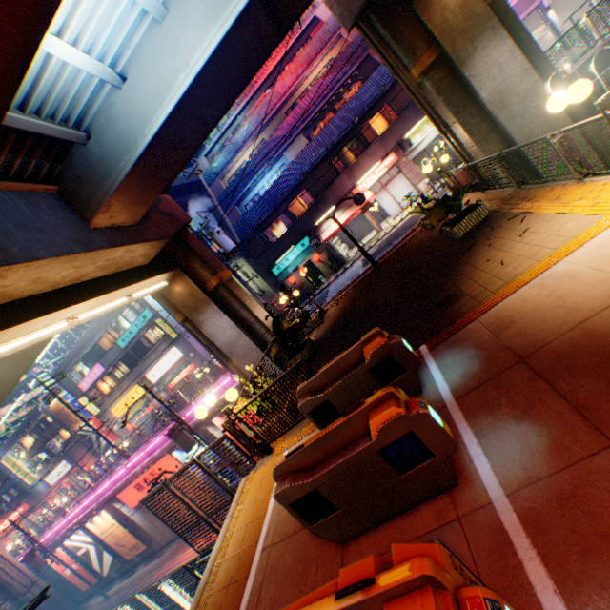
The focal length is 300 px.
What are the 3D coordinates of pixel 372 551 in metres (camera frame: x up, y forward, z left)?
(-2.73, 3.38, -0.74)

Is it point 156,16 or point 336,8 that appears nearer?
point 156,16

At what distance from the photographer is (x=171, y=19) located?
6953mm

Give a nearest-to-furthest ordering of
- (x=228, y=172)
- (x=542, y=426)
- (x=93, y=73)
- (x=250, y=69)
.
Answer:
(x=542, y=426) < (x=93, y=73) < (x=250, y=69) < (x=228, y=172)

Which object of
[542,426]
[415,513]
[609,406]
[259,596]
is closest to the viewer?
[609,406]

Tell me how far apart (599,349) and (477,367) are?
4.53 feet

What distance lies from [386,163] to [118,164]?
19982 mm

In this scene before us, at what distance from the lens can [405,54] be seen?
10.4 meters

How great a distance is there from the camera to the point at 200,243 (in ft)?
47.9

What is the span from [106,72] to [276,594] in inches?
406

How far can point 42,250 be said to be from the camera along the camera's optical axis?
23.0 feet

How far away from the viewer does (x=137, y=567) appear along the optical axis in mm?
24812

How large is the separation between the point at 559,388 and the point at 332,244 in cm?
2471

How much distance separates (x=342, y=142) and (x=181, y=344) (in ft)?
77.8

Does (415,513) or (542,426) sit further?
(415,513)

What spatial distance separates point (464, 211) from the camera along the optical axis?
374 inches

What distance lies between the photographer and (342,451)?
3.48 meters

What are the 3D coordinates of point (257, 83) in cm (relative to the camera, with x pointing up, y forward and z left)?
(2000, 2753, 426)

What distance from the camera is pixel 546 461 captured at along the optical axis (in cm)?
279

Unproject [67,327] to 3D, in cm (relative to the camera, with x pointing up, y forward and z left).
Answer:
(-68, 924, 721)

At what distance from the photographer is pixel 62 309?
8.07 meters

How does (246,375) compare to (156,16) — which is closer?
(156,16)

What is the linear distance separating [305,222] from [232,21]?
17.6 metres
